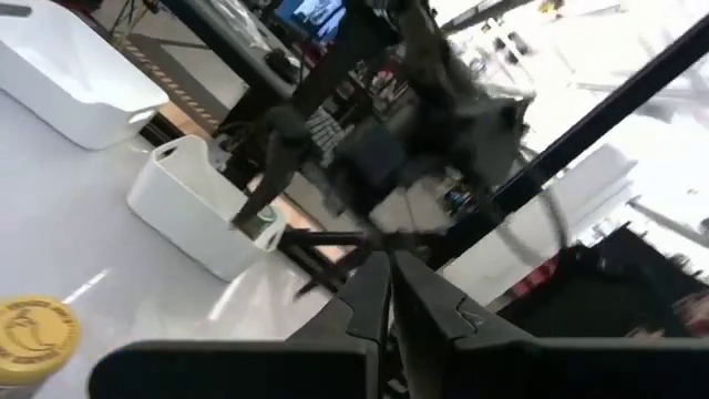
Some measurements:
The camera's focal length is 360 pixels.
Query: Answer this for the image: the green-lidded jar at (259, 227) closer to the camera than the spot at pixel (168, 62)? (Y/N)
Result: Y
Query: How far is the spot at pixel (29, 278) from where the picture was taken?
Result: ~315 mm
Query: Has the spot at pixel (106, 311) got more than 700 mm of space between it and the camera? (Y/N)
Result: N
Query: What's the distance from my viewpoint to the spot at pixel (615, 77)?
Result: ~2986 mm
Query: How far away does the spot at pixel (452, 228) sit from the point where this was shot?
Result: ~646 mm
